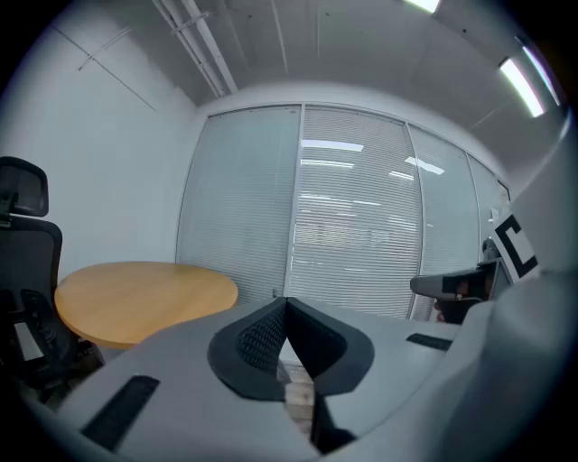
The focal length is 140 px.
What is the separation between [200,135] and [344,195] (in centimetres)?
158.9

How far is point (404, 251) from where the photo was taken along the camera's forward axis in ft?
2.632

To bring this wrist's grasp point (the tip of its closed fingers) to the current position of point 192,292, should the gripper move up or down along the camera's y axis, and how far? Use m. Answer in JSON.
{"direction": "down", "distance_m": 0.244}

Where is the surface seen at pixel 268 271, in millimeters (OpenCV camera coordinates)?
(-134, 282, 918)

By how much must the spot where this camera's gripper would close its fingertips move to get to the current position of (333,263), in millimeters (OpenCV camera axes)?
(295, 168, 754)

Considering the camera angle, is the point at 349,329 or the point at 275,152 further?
the point at 275,152

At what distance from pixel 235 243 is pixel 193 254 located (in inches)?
16.53

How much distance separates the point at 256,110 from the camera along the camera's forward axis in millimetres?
1087

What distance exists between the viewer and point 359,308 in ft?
2.641

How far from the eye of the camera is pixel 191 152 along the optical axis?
1.145m

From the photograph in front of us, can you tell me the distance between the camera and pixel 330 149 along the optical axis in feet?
3.108

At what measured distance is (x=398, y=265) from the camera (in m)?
0.798

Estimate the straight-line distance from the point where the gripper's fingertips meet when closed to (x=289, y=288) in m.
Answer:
0.845

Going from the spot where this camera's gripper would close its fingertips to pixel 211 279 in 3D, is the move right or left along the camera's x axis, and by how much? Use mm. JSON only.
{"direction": "left", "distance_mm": 485}

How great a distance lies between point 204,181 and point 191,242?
0.543 meters

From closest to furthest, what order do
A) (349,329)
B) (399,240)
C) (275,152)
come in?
(349,329), (399,240), (275,152)

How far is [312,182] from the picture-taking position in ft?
3.078

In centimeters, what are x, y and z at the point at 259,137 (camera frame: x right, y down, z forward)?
(-24.6, -81.3, 104.0)

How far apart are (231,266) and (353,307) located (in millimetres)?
919

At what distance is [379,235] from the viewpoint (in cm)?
84.0

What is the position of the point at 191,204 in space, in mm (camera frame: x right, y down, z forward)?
(-857, -235, 1060)

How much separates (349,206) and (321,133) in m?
0.653

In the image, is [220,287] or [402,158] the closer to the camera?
[220,287]

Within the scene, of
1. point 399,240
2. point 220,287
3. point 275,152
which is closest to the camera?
point 220,287

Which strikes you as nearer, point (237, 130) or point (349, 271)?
point (349, 271)

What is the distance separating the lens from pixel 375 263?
0.825 meters

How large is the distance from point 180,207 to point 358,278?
63.23 inches
